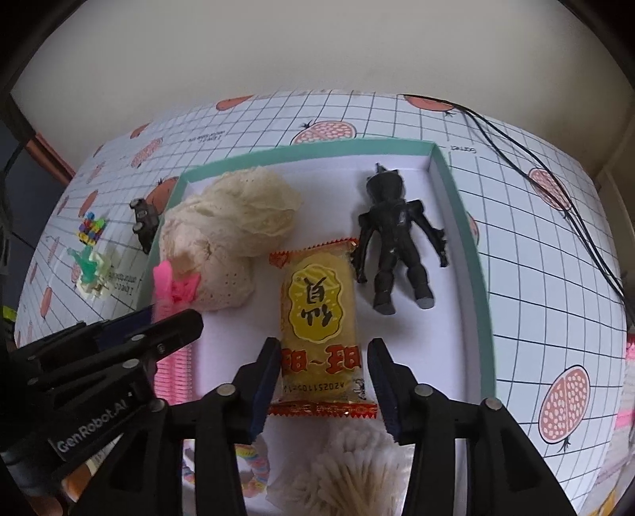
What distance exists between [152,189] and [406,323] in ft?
1.05

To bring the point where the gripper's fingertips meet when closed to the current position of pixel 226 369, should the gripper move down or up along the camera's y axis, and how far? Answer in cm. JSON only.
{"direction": "down", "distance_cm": 2.3}

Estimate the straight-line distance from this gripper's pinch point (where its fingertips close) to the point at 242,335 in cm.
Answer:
5.8

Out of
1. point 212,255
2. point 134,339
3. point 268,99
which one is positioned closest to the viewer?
point 134,339

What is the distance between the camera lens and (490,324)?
4.10 inches

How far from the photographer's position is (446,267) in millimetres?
148

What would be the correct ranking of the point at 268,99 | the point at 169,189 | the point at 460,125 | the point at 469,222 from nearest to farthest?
1. the point at 469,222
2. the point at 460,125
3. the point at 169,189
4. the point at 268,99

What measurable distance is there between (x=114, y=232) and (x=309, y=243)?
10.71 inches

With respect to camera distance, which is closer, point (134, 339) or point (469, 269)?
point (134, 339)

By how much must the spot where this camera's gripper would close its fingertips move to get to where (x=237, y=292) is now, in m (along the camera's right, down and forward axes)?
(-0.055, -0.028, 0.021)

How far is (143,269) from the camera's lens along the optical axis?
194mm

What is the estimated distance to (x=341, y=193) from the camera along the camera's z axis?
0.18 m

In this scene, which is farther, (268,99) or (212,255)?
(268,99)

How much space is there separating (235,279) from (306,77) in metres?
0.30

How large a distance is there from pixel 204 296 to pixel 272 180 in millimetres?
97

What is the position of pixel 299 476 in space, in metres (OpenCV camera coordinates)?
(-0.013, 0.109, 0.103)

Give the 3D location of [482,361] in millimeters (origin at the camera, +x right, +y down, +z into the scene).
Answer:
(88, 45, 108)

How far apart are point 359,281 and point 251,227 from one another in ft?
0.24

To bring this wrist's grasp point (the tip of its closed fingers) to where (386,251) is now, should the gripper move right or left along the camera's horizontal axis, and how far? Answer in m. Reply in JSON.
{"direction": "right", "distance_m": 0.036}

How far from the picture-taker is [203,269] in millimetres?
147

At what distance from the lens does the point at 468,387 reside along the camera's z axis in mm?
117

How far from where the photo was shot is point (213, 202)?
0.14 meters

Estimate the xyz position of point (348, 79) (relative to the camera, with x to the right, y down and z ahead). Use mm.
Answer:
(35, -267, 244)

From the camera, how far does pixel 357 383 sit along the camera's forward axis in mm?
108

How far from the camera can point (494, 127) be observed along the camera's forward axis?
18.4cm

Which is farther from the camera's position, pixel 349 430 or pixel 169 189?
pixel 169 189

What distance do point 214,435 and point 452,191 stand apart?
181mm
